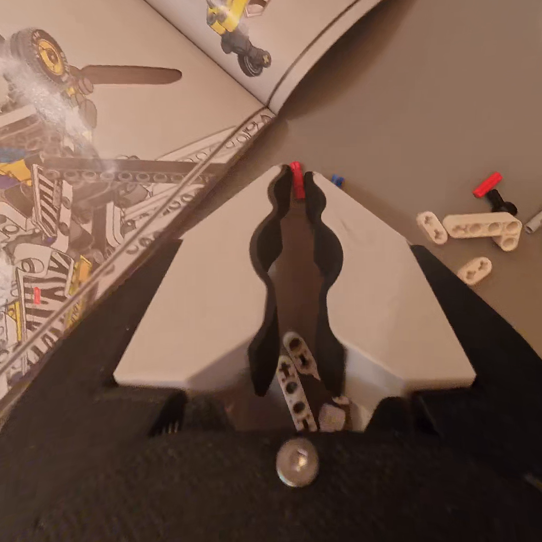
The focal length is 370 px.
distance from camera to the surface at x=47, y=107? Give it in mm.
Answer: 119 millimetres
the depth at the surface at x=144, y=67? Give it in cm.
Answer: 12.0 centimetres
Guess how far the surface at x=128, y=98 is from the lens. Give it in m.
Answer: 0.120 metres
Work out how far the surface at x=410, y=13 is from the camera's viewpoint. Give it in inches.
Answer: 5.9 inches
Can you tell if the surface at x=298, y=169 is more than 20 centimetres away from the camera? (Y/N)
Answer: N
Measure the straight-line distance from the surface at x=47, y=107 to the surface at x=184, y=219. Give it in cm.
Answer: 5.7 centimetres
